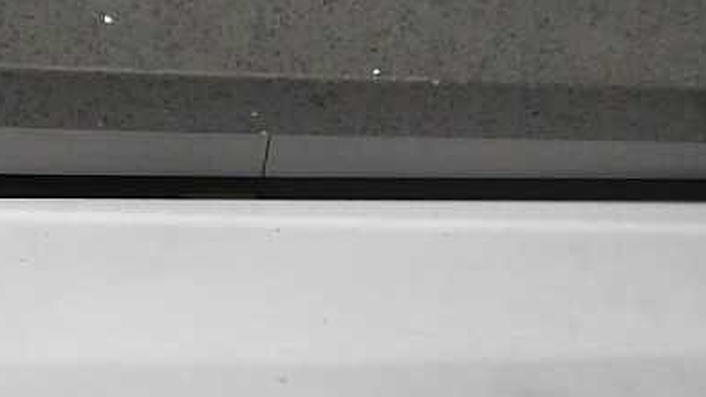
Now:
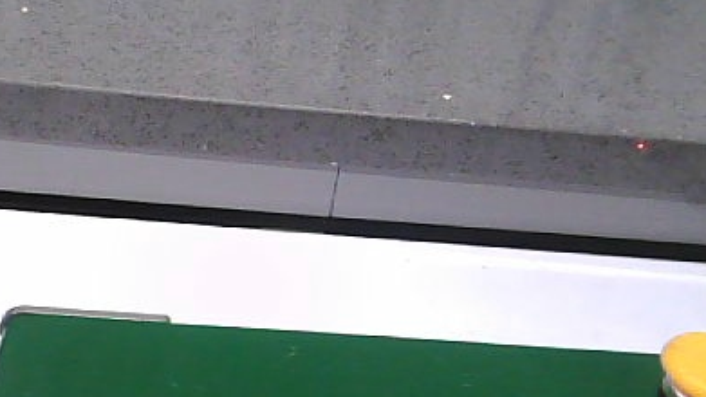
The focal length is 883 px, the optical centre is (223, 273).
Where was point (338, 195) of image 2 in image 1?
[271, 160]
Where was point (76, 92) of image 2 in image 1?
out of view
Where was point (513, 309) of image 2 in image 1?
[480, 298]
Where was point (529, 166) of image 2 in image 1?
[504, 123]
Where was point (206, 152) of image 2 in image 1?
[102, 126]
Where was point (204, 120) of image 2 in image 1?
[94, 94]
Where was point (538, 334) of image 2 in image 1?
[509, 333]
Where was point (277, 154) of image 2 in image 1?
[191, 124]
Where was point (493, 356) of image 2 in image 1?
out of view
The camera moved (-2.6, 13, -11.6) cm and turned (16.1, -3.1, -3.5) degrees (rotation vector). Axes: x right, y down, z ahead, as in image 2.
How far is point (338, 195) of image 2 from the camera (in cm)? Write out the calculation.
Same point in image 1: (271, 160)
Lens distortion: small
Without the rotation = (271, 160) rotated by (-16.1, 3.1, 3.5) degrees = (319, 414)
Parallax in y = 414 − 195 = 219 px
Pixels from centre = 414 − 273 = 141 px
Depth = (focal length × move down − pixels from centre × move ahead) / parallax = (883 × 13 − 141 × (-11.6)) / 219 = (11479 − (-1635.6)) / 219 = 13114.6 / 219 = 59.9 cm
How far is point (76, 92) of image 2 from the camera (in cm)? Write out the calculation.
Same point in image 1: out of view, so can't triangulate
Depth ≈ 54.8 cm
